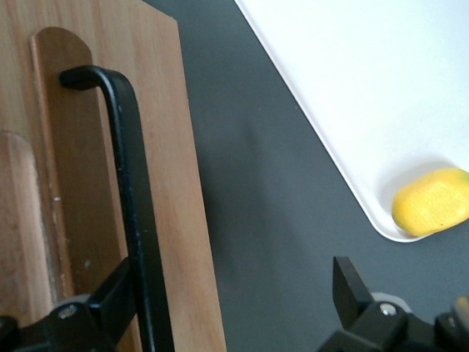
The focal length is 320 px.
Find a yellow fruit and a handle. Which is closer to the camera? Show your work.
Yellow fruit: at (443, 198), depth: about 29.0 cm
Handle: at (86, 77), depth: about 13.8 cm
Compare the depths: 13.8 < 29.0
Answer: handle
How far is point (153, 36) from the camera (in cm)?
22.5
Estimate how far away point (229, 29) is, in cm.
40.9
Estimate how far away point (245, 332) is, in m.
0.43
